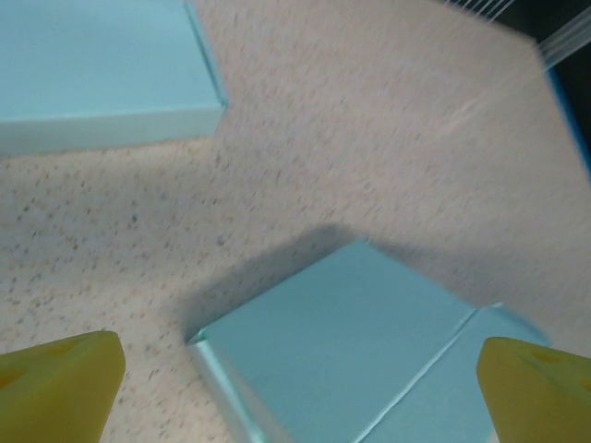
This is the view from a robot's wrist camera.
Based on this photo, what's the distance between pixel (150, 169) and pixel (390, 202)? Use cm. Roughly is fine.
23 centimeters

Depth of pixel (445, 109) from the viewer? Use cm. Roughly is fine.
48 centimeters

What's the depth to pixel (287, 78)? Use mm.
371 millimeters

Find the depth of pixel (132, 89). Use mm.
244 millimeters

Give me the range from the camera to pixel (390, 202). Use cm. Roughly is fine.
38 centimeters

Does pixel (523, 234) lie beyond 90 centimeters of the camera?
no

